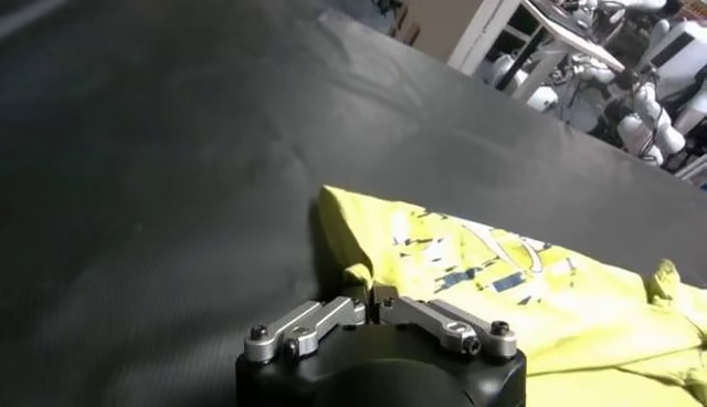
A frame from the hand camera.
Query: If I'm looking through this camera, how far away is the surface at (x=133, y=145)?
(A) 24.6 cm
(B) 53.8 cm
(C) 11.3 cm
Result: (A) 24.6 cm
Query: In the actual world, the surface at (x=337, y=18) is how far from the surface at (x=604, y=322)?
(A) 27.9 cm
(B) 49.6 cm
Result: (B) 49.6 cm
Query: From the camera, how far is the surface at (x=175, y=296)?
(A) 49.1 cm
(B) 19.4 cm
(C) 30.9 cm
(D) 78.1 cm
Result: (B) 19.4 cm
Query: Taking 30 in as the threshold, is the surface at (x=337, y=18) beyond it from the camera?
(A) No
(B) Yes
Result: (A) No
